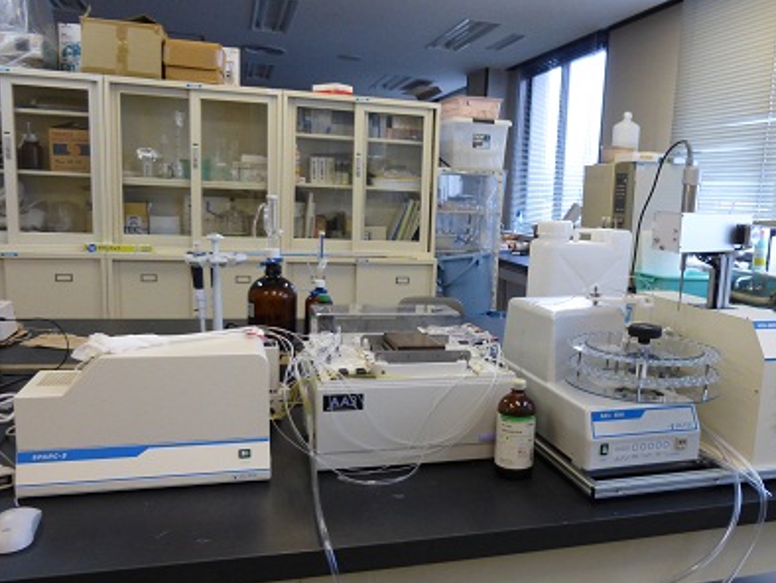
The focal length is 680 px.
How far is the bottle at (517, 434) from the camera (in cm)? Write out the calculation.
Edges: (518, 378), (514, 477)
Real size ~ 18.0 cm
Apparent size = sqrt((518 - 514)**2 + (477 - 378)**2) = 99 px
Depth = focal length * real size / apparent size = 680 * 18.0 / 99 = 123.6 cm
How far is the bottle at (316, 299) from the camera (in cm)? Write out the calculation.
Edges: (325, 282), (303, 333)
Real size ~ 18.6 cm
Apparent size = sqrt((325 - 303)**2 + (333 - 282)**2) = 56 px
Depth = focal length * real size / apparent size = 680 * 18.6 / 56 = 225.9 cm
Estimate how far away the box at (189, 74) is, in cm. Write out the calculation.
Edges: (163, 72), (222, 77)
Real size ~ 31.4 cm
Apparent size = sqrt((222 - 163)**2 + (77 - 72)**2) = 59 px
Depth = focal length * real size / apparent size = 680 * 31.4 / 59 = 361.9 cm
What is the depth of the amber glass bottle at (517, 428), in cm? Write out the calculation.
Edges: (518, 378), (514, 477)
Real size ~ 18.0 cm
Apparent size = sqrt((518 - 514)**2 + (477 - 378)**2) = 99 px
Depth = focal length * real size / apparent size = 680 * 18.0 / 99 = 123.6 cm
